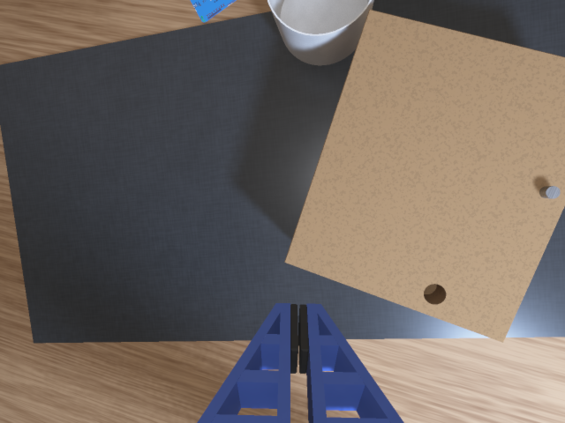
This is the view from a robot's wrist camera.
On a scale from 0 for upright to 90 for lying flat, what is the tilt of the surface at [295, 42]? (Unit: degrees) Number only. 1
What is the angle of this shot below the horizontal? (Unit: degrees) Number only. 79
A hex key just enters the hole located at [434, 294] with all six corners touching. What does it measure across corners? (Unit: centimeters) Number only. 1.5
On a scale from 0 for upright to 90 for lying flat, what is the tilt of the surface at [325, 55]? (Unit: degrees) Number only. 1
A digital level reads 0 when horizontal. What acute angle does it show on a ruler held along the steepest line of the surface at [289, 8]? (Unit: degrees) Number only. 0
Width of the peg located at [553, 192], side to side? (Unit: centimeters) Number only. 0.8
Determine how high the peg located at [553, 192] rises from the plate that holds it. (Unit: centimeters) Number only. 0.7
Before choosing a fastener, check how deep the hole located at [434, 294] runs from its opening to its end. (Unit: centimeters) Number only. 2.1
